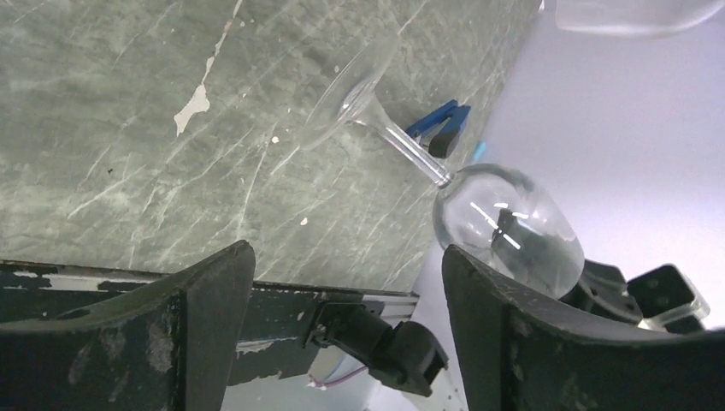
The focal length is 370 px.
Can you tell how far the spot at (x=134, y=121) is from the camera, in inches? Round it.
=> That's 9 in.
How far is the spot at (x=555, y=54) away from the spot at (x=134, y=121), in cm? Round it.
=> Roughly 85 cm in a straight line.
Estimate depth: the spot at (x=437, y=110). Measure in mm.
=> 557 mm or so.
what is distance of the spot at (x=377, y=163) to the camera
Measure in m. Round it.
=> Estimated at 0.48 m.
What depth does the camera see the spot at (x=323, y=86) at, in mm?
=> About 351 mm.
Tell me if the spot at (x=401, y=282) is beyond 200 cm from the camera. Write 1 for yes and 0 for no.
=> 0
